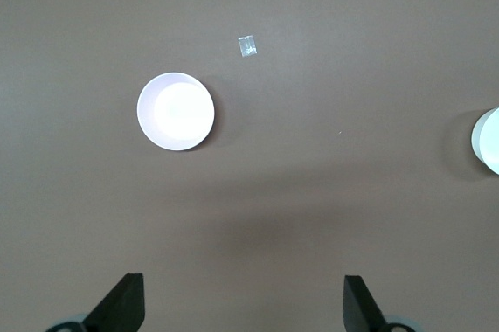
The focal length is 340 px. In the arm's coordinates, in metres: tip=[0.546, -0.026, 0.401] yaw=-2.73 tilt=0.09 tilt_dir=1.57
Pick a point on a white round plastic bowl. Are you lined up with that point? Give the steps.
White round plastic bowl: pixel (175, 104)
Spot straight below the gripper: (269, 148)
Gap right in the picture: about -0.154 m
Gap up in the picture: about 0.076 m
Picture right, in the arm's axes = (cos(yaw), sin(yaw)) = (cos(-2.73), sin(-2.73)) = (-0.916, -0.400)
Picture up, in the arm's axes = (-sin(yaw), cos(yaw)) = (0.400, -0.916)
Move = gap right * picture right + gap up * picture up = -0.154 * (-0.916, -0.400) + 0.076 * (0.400, -0.916) = (0.171, -0.008) m
New position = tip + move = (0.546, -0.026) + (0.171, -0.008) = (0.717, -0.034) m
Distance to move = sqrt(0.171^2 + (-0.008)^2) = 0.171 m
Lined up (within 0.02 m)? 0.171 >= 0.02, so no
